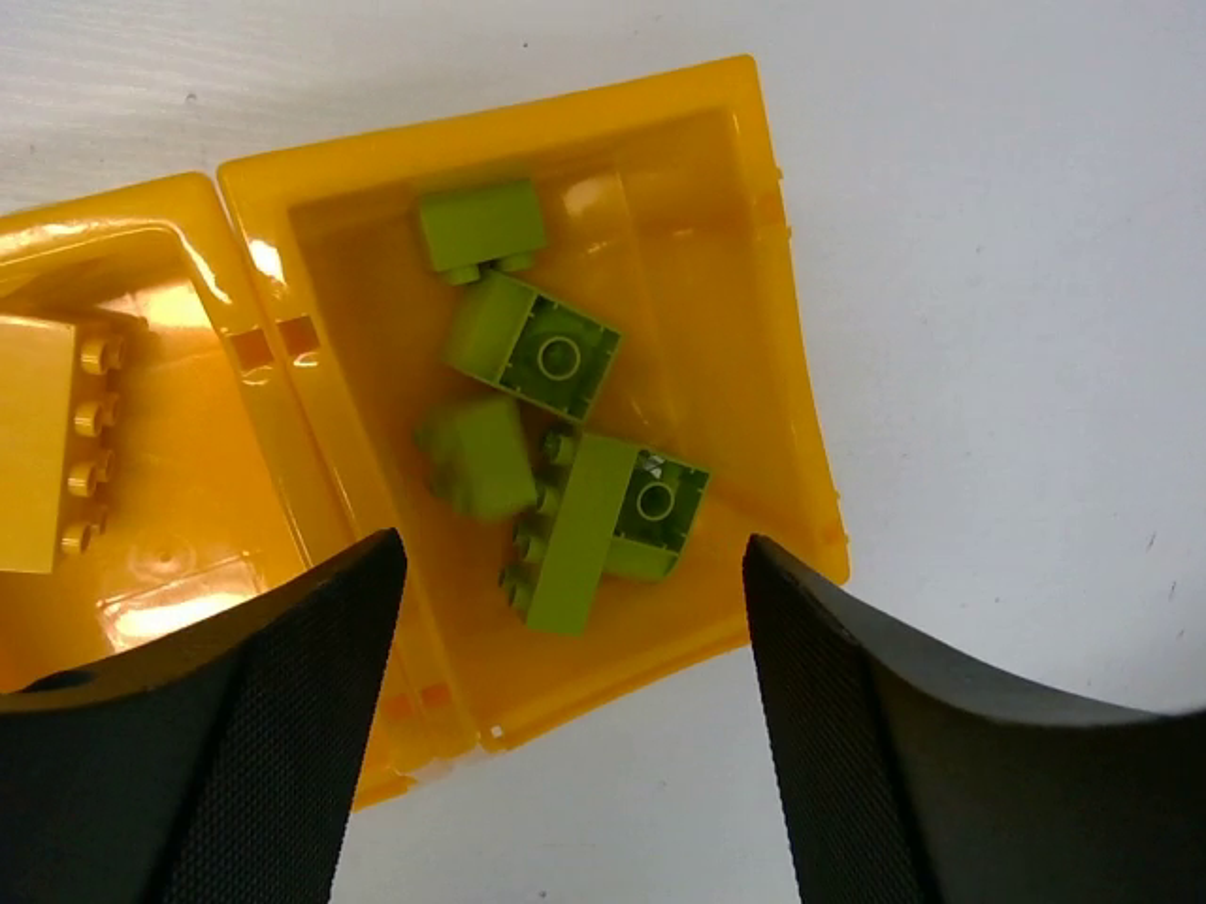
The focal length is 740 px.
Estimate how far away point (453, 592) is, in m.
0.238
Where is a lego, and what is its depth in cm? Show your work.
Pixel: (475, 447)
Edge pixels: (461, 404), (490, 519)
Size in the image = √((490 − 461)² + (519 − 404)²) = 119 px
True size ≈ 3.4 cm
Distance from the camera = focal length × true size / size in the image = 740 × 3.4 / 119 = 21.1 cm
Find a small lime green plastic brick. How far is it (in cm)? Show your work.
Pixel: (492, 225)
Edge pixels: (426, 244), (542, 217)
Size in the image = √((542 − 426)² + (244 − 217)²) = 119 px
True size ≈ 3.2 cm
Distance from the camera = focal length × true size / size in the image = 740 × 3.2 / 119 = 19.9 cm
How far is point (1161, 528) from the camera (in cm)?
35.5
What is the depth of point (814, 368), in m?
0.276
